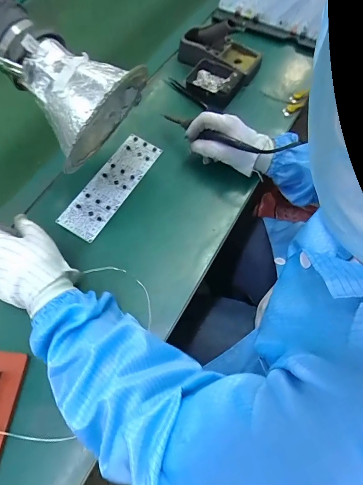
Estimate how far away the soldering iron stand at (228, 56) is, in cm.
56.9
